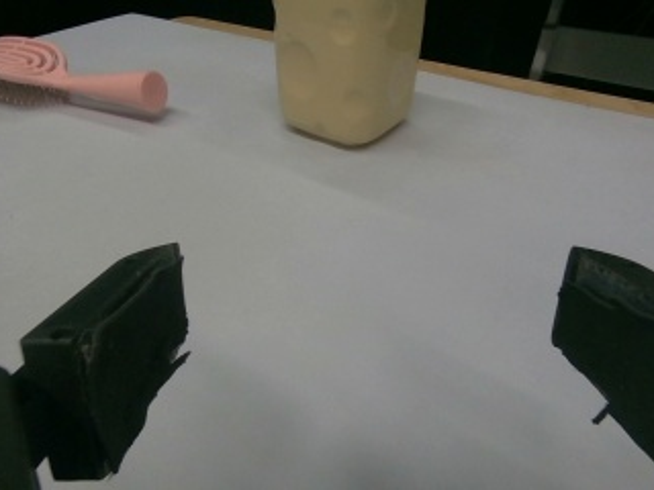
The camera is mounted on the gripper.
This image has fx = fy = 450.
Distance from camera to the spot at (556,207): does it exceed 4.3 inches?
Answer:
Yep.
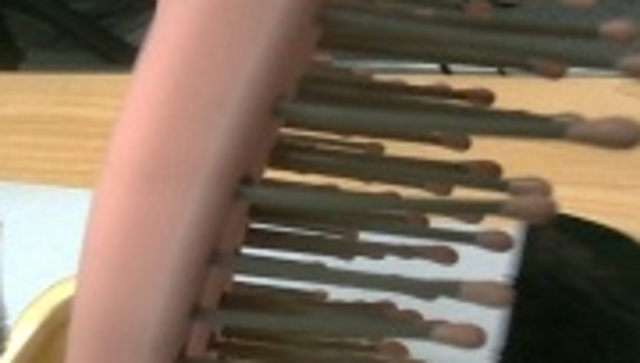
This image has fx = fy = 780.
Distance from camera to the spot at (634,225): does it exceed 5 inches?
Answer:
Yep.
